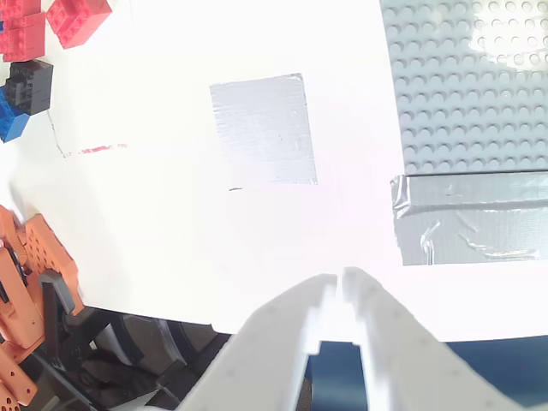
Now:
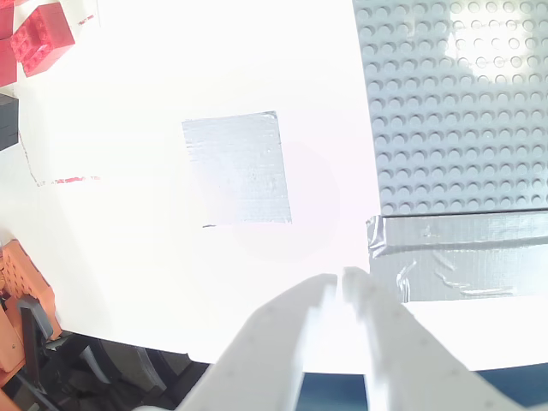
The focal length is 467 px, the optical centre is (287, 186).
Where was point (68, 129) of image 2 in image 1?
[95, 99]
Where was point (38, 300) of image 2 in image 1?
[60, 274]
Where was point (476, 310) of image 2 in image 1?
[499, 274]
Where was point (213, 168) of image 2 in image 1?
[240, 130]
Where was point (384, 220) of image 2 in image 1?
[408, 179]
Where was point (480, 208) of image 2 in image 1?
[501, 167]
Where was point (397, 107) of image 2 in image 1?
[418, 67]
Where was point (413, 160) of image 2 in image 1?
[434, 119]
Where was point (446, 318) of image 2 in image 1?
[470, 282]
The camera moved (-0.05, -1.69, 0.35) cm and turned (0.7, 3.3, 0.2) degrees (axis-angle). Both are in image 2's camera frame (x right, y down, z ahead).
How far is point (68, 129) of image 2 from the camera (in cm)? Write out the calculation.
Same point in image 1: (95, 99)
Lens distortion: too large to triangulate
Depth ≈ 26.1 cm
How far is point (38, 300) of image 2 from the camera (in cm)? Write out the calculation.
Same point in image 1: (60, 274)
Lens distortion: too large to triangulate
Depth ≈ 31.9 cm
